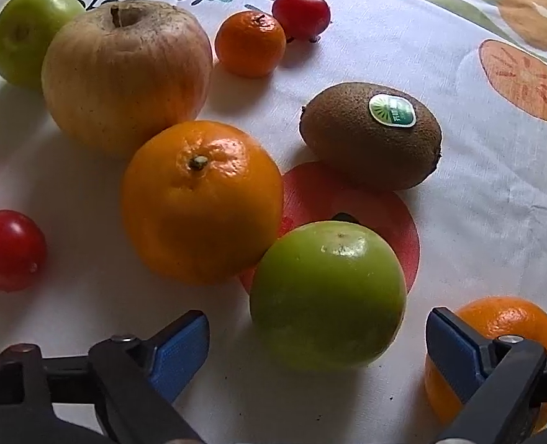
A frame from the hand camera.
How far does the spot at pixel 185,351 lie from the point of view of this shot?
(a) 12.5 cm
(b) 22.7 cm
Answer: a
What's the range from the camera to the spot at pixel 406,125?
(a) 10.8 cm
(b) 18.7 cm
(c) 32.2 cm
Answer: b
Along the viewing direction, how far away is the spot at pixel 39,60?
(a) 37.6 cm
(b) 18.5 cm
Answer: b
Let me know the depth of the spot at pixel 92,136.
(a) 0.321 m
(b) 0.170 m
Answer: b
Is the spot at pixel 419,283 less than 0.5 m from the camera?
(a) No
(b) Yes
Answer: b
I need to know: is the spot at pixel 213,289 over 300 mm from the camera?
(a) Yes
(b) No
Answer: b
